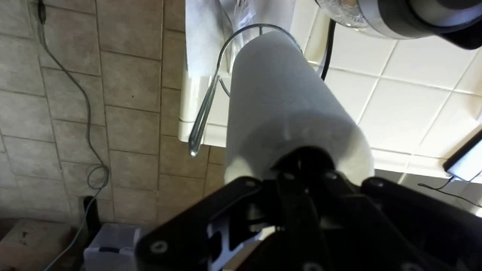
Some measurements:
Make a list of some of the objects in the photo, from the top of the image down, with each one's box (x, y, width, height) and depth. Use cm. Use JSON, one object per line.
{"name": "white paper towel sheet", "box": [186, 0, 111, 78], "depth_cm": 44.8}
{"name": "smartphone", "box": [443, 130, 39, 52], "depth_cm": 61.2}
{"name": "cardboard box", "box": [0, 219, 71, 52], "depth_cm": 182.6}
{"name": "clear plastic storage box", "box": [84, 223, 57, 48], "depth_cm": 182.0}

